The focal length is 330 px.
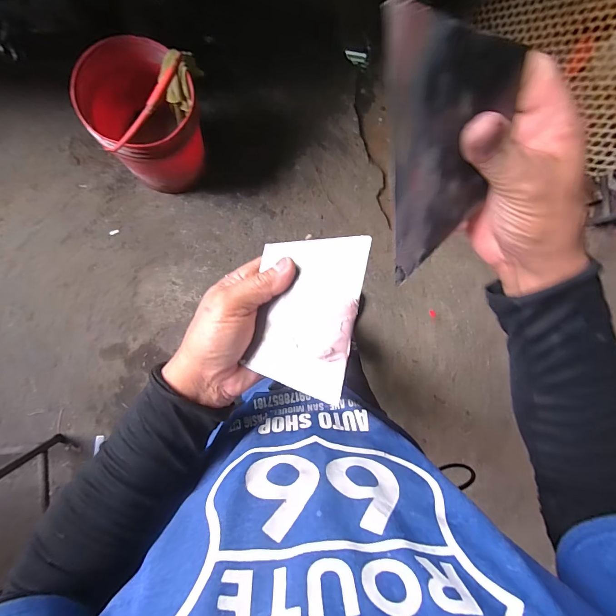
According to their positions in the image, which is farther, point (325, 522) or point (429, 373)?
point (429, 373)

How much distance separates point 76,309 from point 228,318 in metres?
1.197

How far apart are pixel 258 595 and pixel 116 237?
1329 millimetres

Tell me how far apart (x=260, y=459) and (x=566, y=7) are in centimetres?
172.2

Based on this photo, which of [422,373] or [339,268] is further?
[422,373]

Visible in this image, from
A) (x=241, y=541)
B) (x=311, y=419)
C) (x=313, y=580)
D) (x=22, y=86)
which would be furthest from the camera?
(x=22, y=86)

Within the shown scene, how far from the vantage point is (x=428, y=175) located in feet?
0.618

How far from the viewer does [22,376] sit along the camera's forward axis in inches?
45.84

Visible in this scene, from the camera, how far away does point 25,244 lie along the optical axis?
1.196 meters

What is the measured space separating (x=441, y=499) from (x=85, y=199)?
57.67 inches

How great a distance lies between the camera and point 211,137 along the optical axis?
1297mm

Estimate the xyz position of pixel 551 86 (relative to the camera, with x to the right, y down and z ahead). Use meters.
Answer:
(0.136, -0.124, 0.187)

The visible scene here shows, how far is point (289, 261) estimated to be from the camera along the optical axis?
0.841ft

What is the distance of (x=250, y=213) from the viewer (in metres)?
1.301

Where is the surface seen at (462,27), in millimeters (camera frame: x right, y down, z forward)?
(69, -125, 149)

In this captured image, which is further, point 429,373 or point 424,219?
point 429,373

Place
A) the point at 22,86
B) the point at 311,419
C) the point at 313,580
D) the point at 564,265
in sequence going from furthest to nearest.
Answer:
the point at 22,86, the point at 311,419, the point at 564,265, the point at 313,580

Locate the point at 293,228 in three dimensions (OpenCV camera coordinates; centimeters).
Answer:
(-5.7, -31.3, 131.7)

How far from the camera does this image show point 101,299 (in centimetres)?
113.6

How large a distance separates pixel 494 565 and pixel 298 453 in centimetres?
14.3

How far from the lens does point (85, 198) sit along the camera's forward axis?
1.236 m

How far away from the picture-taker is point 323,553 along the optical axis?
0.579ft

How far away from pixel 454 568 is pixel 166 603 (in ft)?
0.476
